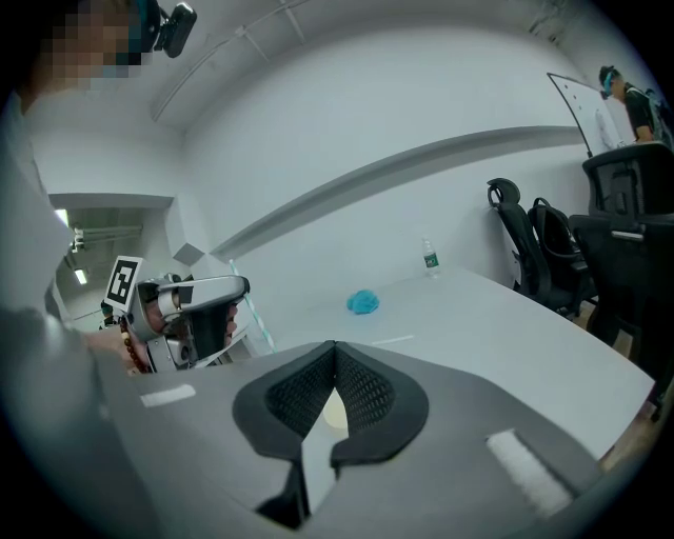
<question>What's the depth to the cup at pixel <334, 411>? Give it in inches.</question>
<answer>About 11.0 in.</answer>
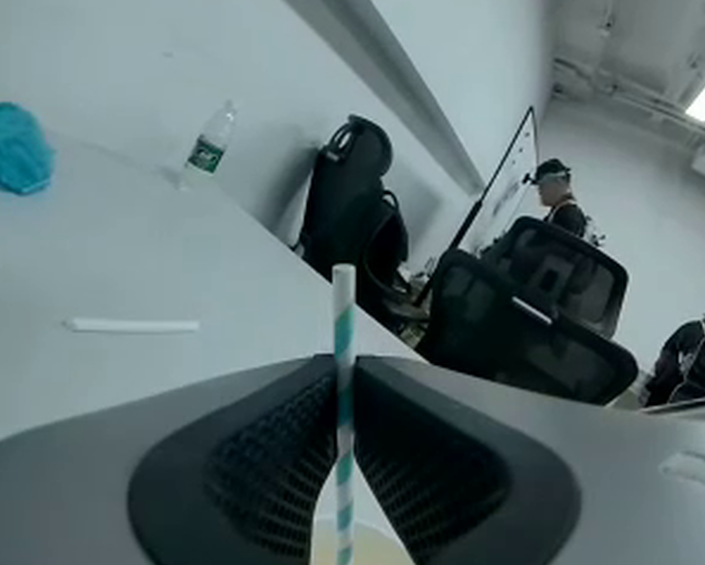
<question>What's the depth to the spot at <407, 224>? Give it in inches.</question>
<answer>About 105.6 in.</answer>
